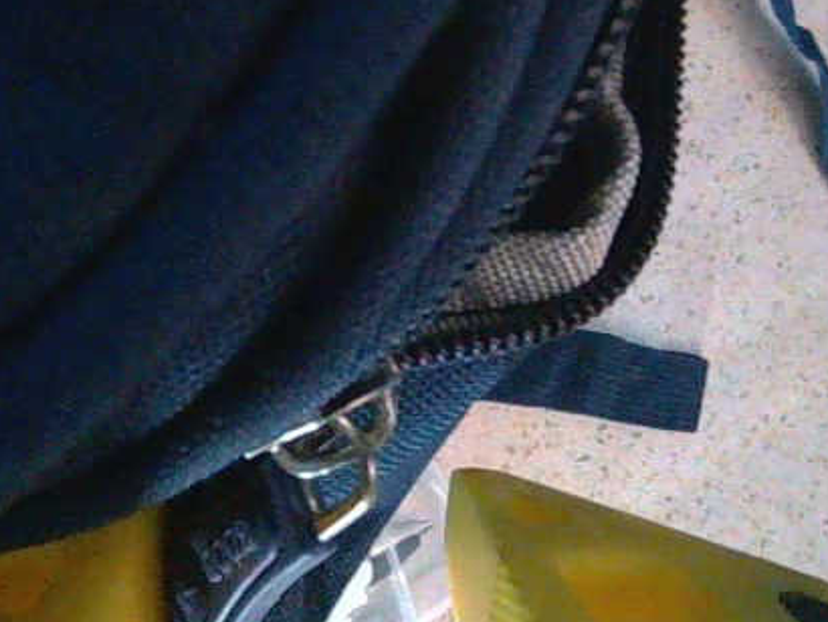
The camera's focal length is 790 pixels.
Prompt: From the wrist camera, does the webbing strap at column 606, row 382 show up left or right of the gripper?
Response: Right!

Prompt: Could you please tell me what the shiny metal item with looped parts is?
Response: It is a zipper slider with its metal pull loops.

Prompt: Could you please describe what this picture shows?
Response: A close-up of a dark blue fabric bag with a partly open zipper resting on a pale speckled surface, with yellow gripper fingers at the bottom edge.

